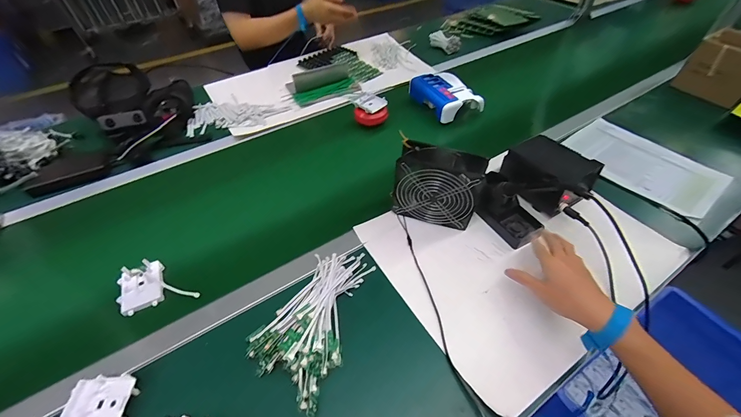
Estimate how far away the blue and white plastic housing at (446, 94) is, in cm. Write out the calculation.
Opposite edges: (410, 81), (483, 110)
Actual size ~ 22.2 cm
Size in the image = sqrt((483 - 410)**2 + (110 - 81)**2) = 79 px
Focal length ~ 320 px
Depth = focal length * actual size / size in the image = 320 * 22.2 / 79 = 89.9 cm
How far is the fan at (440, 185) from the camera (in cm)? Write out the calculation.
Opposite edges: (394, 174), (480, 195)
Actual size ~ 16.3 cm
Size in the image = sqrt((480 - 394)**2 + (195 - 174)**2) = 89 px
Depth = focal length * actual size / size in the image = 320 * 16.3 / 89 = 58.6 cm
